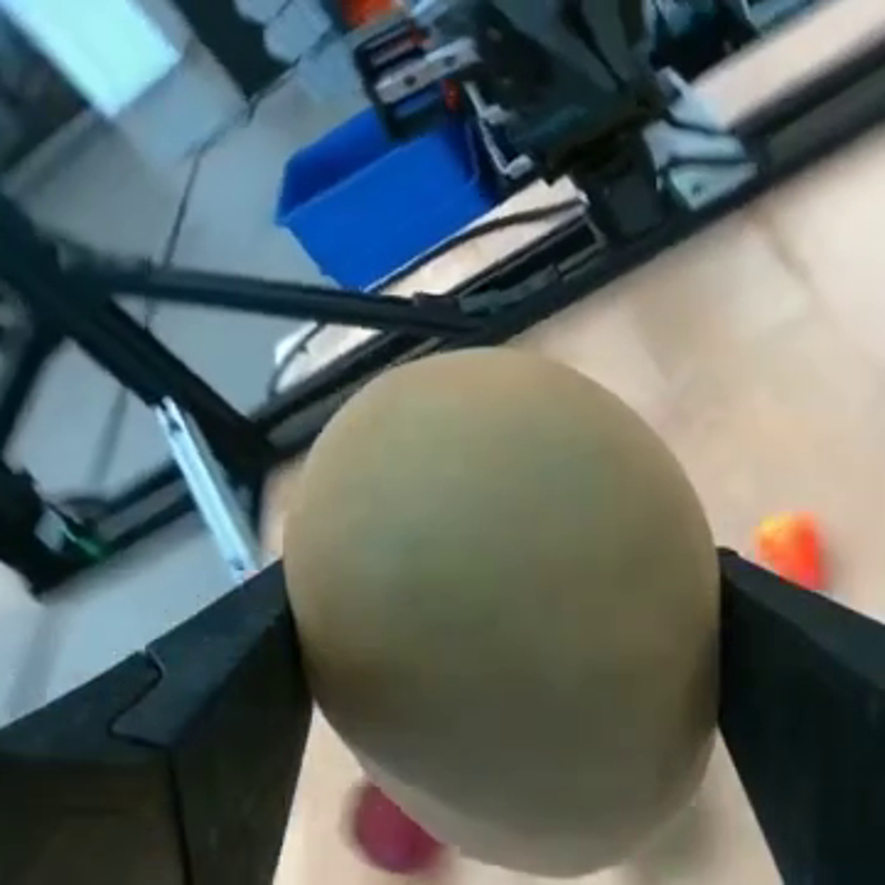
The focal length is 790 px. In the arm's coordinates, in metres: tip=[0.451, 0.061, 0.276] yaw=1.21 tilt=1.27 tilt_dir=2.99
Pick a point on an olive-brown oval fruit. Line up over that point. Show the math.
Olive-brown oval fruit: pixel (500, 633)
Spot straight below the gripper: (501, 579)
Gap right in the image ~ 0.007 m
Gap up in the image ~ -0.021 m
Image right, in the arm's axes = (cos(yaw), sin(yaw)) = (cos(1.21), sin(1.21)) = (0.353, 0.936)
Image up, in the arm's axes = (-sin(yaw), cos(yaw)) = (-0.936, 0.353)
Move = gap right * image right + gap up * image up = 0.007 * (0.353, 0.936) + (-0.021) * (-0.936, 0.353) = (0.022, -0.001) m
New position = tip + move = (0.451, 0.061) + (0.022, -0.001) = (0.473, 0.060) m
Length of the move = sqrt(0.022**2 + (-0.001)**2) = 0.022 m
Lined up before moving (within 0.02 m)? 0.022 >= 0.02, so no
